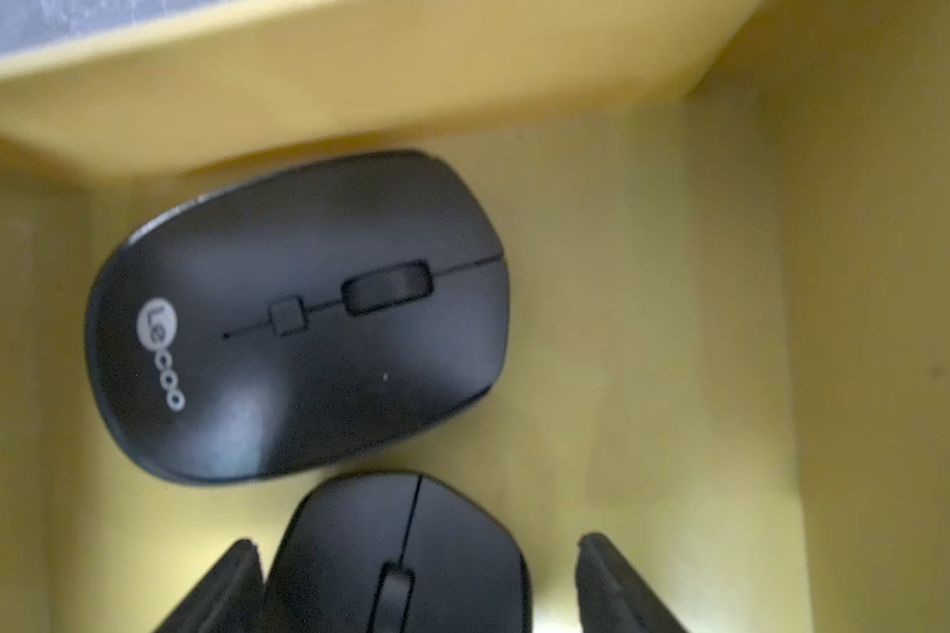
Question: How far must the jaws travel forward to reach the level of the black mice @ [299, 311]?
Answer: 2.2 centimetres

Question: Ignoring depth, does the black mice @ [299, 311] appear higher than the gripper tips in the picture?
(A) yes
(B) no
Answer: A

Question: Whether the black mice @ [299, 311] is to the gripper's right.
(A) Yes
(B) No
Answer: B

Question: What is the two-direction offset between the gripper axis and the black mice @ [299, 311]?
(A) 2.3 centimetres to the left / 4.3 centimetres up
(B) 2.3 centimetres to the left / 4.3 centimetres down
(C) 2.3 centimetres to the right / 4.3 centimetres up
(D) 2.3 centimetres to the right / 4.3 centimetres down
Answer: A

